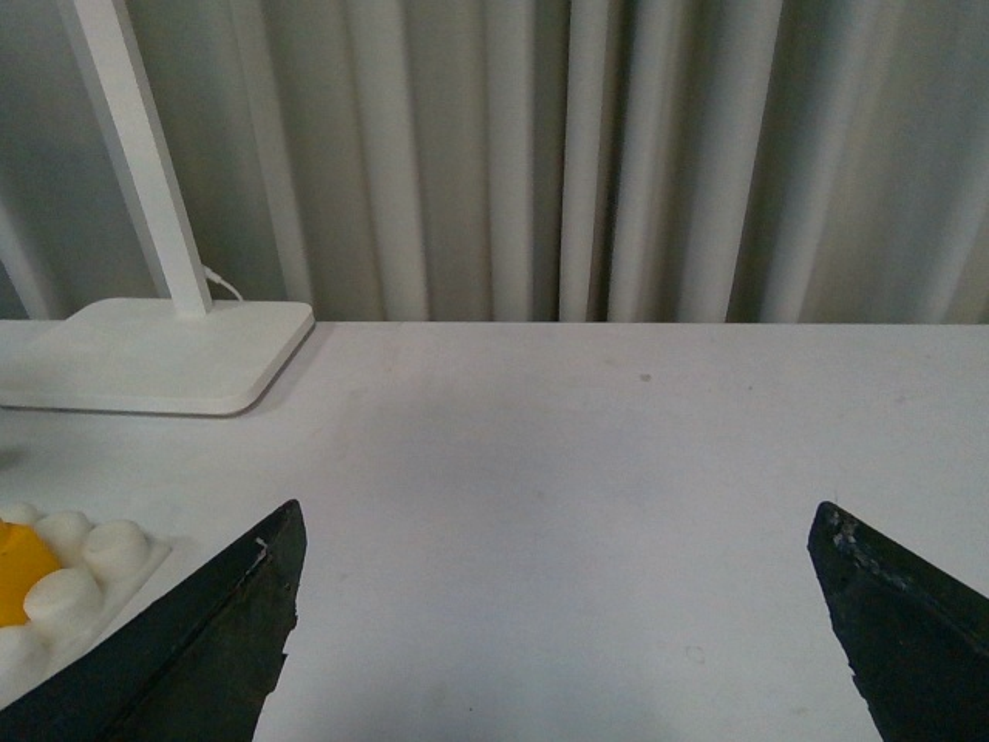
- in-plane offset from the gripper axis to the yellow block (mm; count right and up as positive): -216, -136
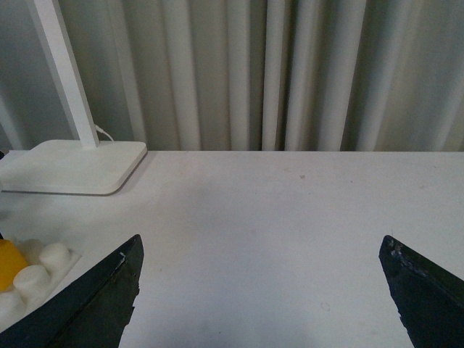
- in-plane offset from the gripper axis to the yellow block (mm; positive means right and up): -216, -137
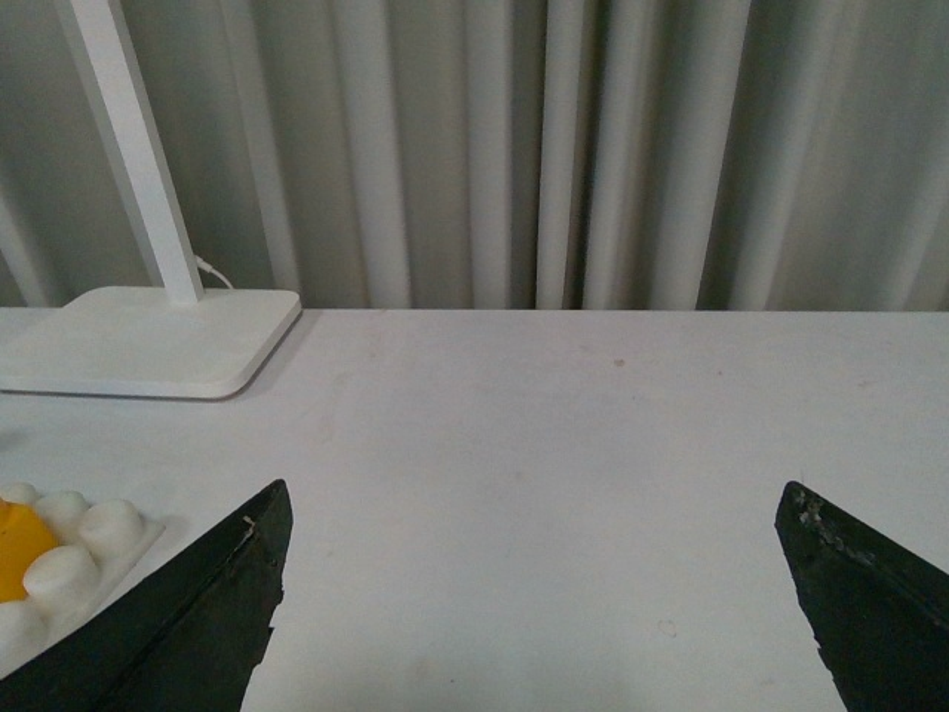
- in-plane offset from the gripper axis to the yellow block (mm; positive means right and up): -216, -134
